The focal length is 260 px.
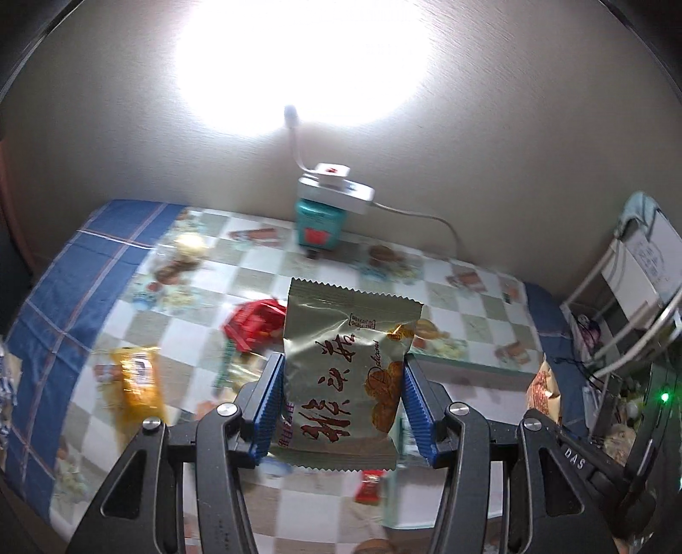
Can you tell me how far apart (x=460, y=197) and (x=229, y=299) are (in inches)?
17.50

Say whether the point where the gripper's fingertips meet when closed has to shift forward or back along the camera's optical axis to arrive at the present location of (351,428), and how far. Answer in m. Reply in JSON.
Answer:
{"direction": "back", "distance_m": 0.034}

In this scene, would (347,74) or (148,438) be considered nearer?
(148,438)

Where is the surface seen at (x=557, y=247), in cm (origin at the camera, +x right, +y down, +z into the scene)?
(54.6, -11.3, 48.2)

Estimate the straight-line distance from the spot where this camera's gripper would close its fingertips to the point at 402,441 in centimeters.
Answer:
19.7

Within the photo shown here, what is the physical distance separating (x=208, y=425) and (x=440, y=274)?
497mm

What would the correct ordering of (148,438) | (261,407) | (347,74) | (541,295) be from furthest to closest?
(541,295)
(347,74)
(261,407)
(148,438)

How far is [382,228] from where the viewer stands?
0.51 metres

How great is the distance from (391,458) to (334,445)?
0.03 metres

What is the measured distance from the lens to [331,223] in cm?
42.1

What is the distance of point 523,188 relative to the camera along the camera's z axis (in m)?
0.40

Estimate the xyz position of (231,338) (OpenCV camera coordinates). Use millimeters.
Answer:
(-139, 58, 313)

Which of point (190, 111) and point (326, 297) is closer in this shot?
point (326, 297)

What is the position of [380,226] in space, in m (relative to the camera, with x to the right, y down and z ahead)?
(0.081, -0.131, 0.506)

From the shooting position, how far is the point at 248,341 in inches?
11.51

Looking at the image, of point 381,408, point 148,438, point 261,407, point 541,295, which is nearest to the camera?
point 148,438

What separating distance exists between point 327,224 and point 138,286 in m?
0.34

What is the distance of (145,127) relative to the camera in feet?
1.12

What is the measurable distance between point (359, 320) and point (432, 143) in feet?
1.30

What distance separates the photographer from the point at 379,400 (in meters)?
0.10

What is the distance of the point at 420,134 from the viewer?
1.186 ft

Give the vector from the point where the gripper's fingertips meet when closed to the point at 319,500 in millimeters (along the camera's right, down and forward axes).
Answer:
(-22, 191, 87)

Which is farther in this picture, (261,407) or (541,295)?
(541,295)

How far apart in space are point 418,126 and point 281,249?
0.32 meters

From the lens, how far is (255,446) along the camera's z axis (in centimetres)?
6.4

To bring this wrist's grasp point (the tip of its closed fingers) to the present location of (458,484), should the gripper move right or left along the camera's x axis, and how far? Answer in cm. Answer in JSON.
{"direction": "right", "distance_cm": 2.8}

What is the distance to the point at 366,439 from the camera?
3.77 inches
